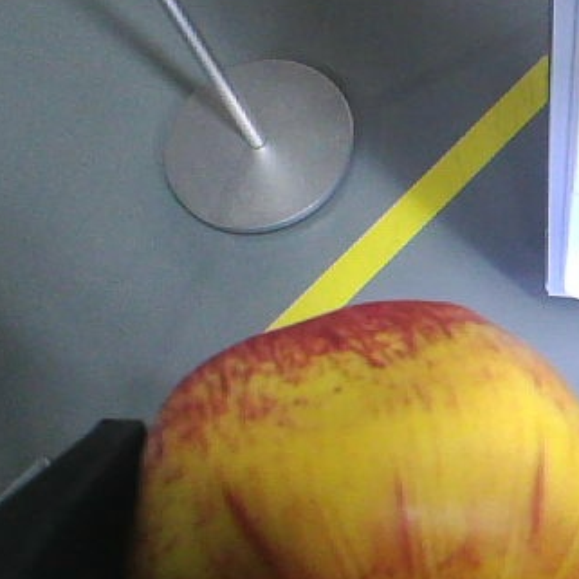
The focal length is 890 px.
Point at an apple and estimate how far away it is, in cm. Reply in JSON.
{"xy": [395, 533], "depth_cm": 8.7}
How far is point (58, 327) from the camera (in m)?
1.22
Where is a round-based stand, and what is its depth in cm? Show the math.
Position in the image: (238, 186)
Opposite edges: (181, 200), (340, 94)
Apparent size = √((340 - 181)² + (200 - 94)²) = 191 px
Actual size ≈ 27.1 cm
Depth = focal length · actual size / apparent size = 890 · 27.1 / 191 = 126.3 cm
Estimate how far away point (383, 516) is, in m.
0.09
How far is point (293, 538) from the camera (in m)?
0.09
